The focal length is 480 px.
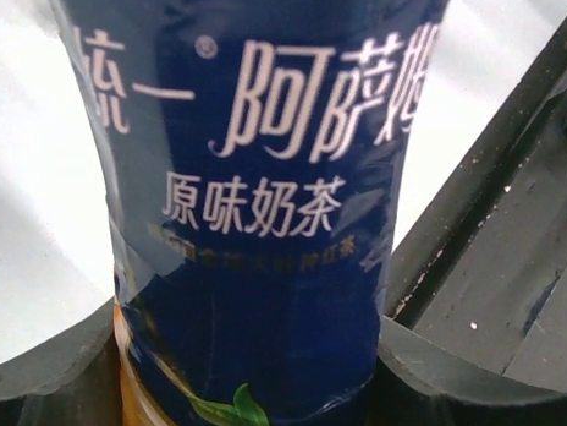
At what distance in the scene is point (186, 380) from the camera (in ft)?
0.242

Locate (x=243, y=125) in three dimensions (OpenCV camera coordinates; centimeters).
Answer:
(-0.5, -1.0, 5.8)

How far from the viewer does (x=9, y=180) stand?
21.9 cm

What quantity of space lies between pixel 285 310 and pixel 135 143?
0.032 meters

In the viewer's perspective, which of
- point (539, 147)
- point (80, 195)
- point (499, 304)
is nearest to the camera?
point (80, 195)

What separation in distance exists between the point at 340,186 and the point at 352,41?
1.8 cm

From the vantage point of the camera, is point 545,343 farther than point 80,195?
Yes

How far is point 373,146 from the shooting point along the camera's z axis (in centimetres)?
6.4

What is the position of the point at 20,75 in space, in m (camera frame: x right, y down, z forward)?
(-0.132, -0.069, 0.231)

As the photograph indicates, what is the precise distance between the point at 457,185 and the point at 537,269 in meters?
0.072

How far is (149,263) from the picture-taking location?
71mm

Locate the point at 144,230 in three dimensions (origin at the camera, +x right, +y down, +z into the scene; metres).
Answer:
(-0.020, 0.003, 0.069)

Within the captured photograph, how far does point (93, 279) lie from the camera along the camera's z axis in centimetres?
22.2

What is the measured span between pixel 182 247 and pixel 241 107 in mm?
22

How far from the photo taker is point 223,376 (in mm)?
78

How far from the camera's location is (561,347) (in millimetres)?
297

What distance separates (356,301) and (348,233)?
0.012 m

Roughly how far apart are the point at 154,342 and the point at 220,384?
15 millimetres

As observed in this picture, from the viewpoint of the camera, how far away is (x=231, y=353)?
7.4 cm

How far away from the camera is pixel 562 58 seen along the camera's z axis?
1.190ft

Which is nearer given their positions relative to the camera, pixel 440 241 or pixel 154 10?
pixel 154 10

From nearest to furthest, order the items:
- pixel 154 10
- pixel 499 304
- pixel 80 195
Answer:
1. pixel 154 10
2. pixel 80 195
3. pixel 499 304

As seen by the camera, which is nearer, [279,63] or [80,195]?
[279,63]
